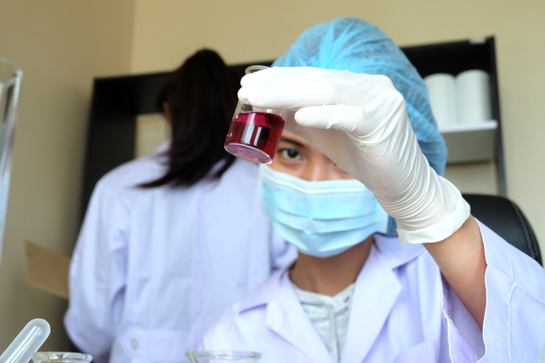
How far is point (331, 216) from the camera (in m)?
0.777
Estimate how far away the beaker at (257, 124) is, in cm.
47.6
